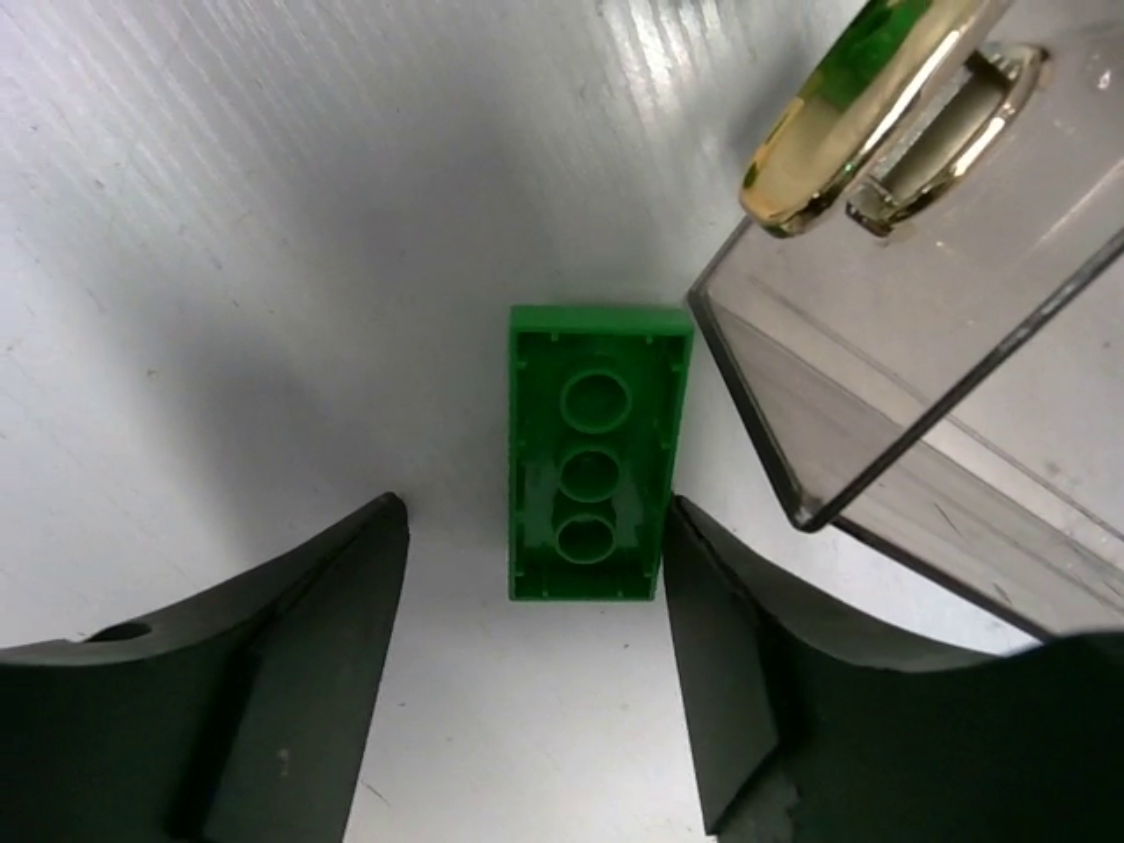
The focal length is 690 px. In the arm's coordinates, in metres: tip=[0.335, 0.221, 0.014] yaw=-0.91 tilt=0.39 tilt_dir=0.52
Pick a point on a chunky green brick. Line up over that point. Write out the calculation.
Chunky green brick: pixel (599, 373)
Spot straight below the gripper: (533, 508)
Gap right in the picture ≈ 0.012 m
Gap up in the picture ≈ 0.038 m
Picture right, in the arm's axes = (cos(yaw), sin(yaw)) = (cos(-0.91), sin(-0.91)) = (0.614, -0.790)
Picture up, in the arm's axes = (-sin(yaw), cos(yaw)) = (0.790, 0.614)
Move = gap right × picture right + gap up × picture up = 0.012 × (0.614, -0.790) + 0.038 × (0.790, 0.614) = (0.037, 0.014) m
New position = tip + move = (0.335, 0.221) + (0.037, 0.014) = (0.372, 0.235) m
Distance to move = √(0.037² + 0.014²) = 0.040 m
Lined up before moving (within 0.02 m)? 0.040 ≥ 0.02, so no
